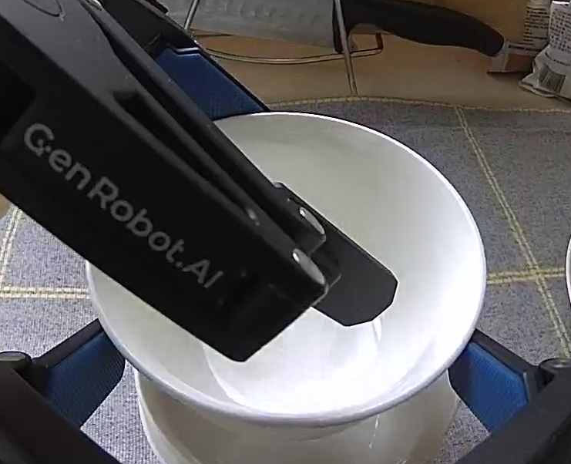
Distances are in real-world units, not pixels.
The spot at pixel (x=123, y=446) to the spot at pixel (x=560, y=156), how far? ~34.5 centimeters
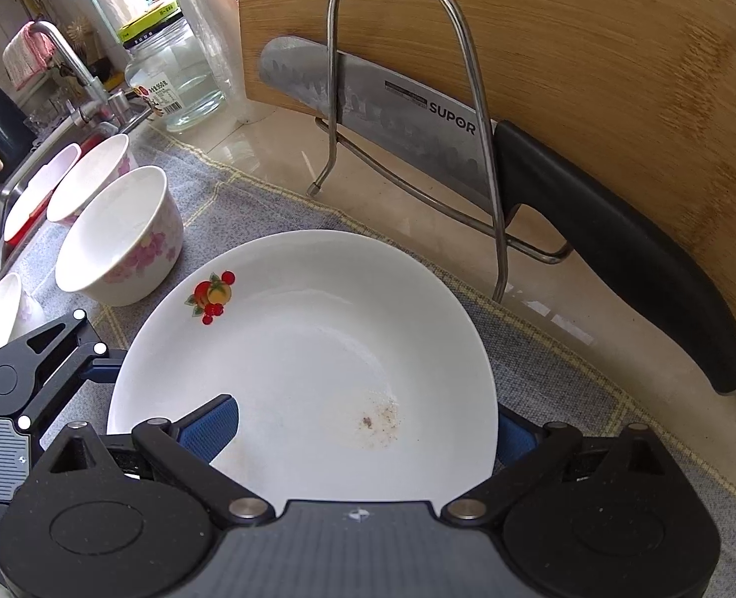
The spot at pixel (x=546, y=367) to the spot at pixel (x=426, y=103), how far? ~12.4 centimeters
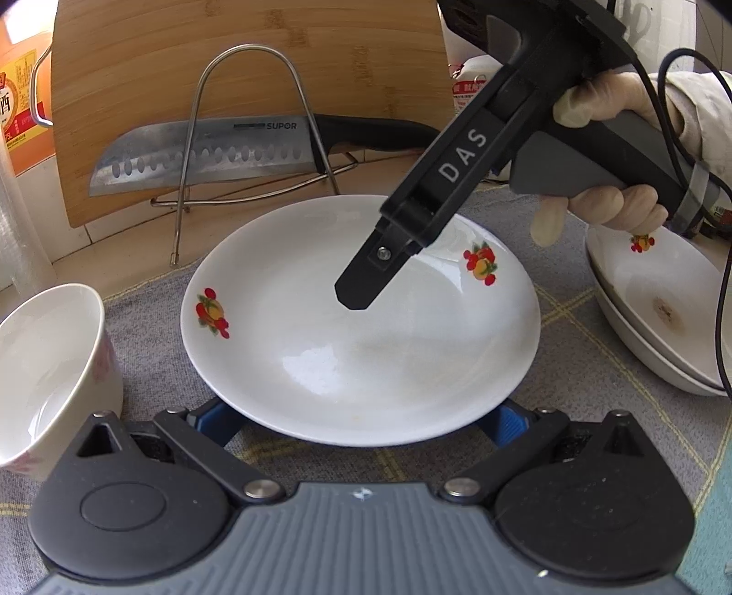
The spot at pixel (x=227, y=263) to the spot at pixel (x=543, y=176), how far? ~16.8 centimeters
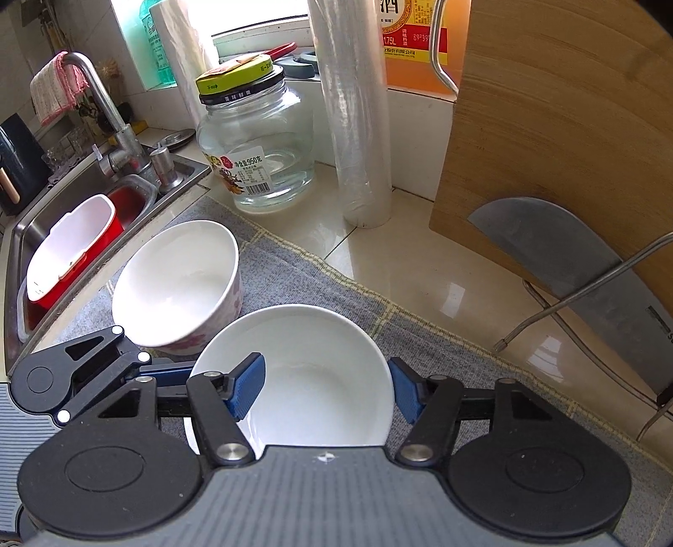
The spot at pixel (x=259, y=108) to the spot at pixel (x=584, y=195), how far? ~25.2 centimeters
